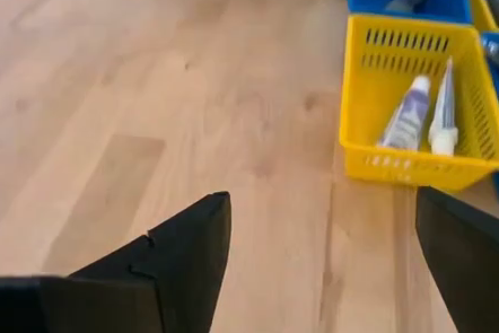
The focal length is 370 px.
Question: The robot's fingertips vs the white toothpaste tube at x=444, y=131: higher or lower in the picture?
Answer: lower

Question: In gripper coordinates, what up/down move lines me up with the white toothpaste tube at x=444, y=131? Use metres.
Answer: down by 0.040

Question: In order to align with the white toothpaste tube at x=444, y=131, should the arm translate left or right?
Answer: right

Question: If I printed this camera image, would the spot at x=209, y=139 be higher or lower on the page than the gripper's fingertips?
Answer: higher

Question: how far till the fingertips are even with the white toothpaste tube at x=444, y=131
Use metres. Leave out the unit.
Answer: 0.178

